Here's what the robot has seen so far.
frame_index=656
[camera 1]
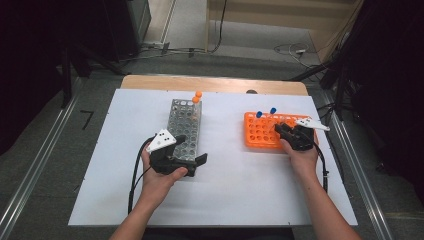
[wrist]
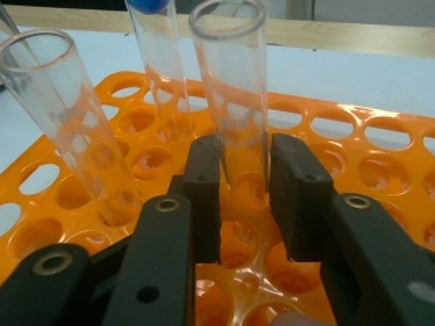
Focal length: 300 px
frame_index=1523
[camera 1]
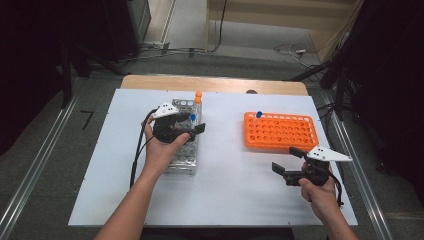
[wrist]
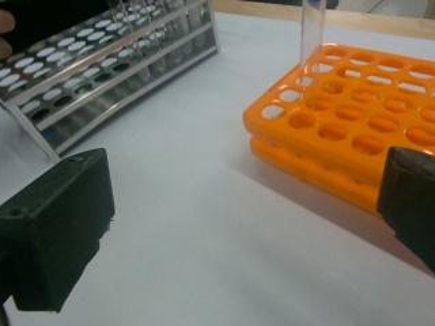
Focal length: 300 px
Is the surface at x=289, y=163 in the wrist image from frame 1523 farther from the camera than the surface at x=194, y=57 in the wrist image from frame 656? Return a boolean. false
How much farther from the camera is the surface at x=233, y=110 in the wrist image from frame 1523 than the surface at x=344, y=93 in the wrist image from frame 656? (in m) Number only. 0.083
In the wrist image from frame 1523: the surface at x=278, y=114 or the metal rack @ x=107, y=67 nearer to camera surface at x=278, y=114
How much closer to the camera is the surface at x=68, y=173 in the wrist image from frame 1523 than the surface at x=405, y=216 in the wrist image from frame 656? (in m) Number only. 0.020
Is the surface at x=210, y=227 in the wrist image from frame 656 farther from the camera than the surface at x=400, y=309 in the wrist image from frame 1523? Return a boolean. false
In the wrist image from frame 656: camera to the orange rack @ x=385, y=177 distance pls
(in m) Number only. 0.116
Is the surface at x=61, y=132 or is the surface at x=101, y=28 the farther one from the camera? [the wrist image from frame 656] surface at x=101, y=28
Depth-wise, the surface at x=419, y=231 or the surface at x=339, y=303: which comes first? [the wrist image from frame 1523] surface at x=419, y=231
